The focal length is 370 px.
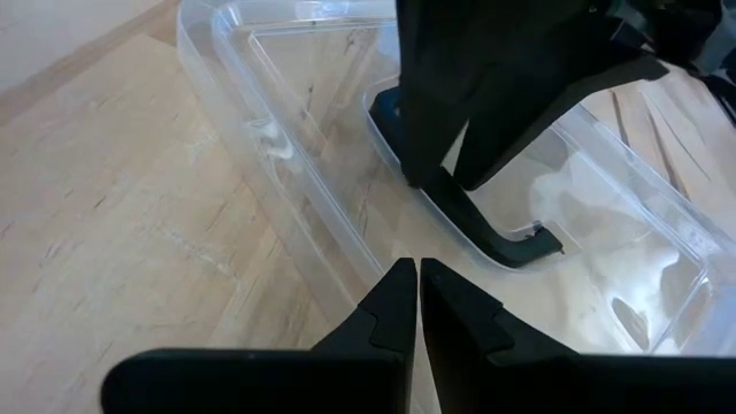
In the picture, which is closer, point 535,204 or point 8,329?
point 8,329

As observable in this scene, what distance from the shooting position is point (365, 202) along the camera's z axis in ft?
0.480

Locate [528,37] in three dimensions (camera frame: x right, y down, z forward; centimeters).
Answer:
(4.5, -4.9, 10.5)

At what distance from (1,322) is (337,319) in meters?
0.085

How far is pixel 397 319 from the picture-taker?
0.068m

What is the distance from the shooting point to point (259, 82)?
0.168 m

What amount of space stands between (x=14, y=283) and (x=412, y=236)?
0.120m

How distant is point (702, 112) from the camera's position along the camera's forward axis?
1.038ft

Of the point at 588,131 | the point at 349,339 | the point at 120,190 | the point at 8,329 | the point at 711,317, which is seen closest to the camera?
the point at 349,339

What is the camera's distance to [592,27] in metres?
0.123

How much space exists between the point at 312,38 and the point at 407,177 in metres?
0.106

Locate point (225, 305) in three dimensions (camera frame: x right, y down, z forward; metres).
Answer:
(-0.043, 0.028, 0.110)

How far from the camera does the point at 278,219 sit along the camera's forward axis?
0.431 feet

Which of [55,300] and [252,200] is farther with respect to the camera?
[252,200]

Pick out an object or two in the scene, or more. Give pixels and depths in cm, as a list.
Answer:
- box wall (289, 173): 14.4 cm

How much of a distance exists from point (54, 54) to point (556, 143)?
0.240 meters

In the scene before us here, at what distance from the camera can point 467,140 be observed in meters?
0.157

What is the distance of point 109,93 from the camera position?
14.0cm
